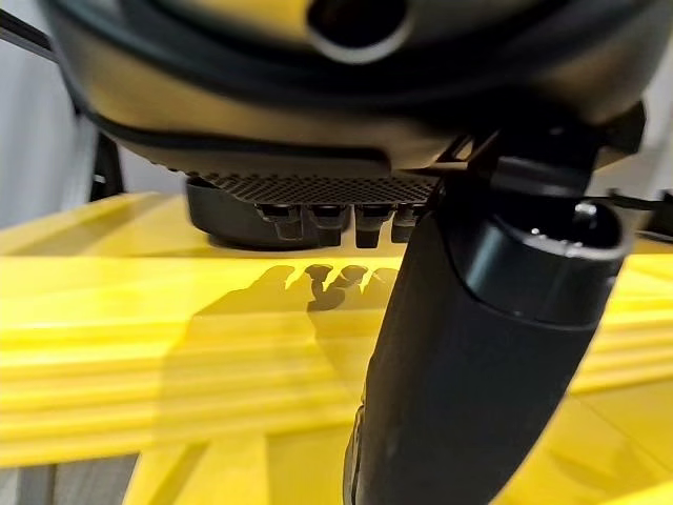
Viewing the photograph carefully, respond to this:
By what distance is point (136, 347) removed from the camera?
13.9cm

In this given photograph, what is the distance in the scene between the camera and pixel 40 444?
0.475 feet

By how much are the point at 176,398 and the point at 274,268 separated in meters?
0.082

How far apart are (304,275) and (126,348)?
0.282ft

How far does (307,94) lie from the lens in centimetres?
5.4

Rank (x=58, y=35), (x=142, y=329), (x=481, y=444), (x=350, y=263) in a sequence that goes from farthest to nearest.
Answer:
1. (x=350, y=263)
2. (x=142, y=329)
3. (x=481, y=444)
4. (x=58, y=35)

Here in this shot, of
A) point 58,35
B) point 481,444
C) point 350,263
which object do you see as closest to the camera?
point 58,35

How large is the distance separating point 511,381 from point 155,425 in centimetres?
16.3

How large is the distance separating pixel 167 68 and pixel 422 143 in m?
0.045

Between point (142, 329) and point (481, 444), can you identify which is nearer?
point (481, 444)

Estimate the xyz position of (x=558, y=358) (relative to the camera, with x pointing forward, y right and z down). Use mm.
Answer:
(62, 40, 18)

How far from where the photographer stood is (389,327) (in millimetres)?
82

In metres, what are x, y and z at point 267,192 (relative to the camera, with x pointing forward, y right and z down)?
(0.087, -0.022, -0.020)

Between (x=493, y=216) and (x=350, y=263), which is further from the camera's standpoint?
(x=350, y=263)

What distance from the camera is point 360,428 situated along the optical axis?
92 millimetres

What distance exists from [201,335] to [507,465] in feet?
0.406

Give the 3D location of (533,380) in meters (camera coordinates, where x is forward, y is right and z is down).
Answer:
(0.065, 0.037, 0.023)

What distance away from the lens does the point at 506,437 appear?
71mm

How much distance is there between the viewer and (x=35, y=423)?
0.467 feet

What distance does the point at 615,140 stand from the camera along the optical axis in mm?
66

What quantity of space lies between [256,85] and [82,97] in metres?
0.035

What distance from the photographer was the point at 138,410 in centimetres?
15.2

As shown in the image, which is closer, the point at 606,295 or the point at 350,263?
the point at 606,295
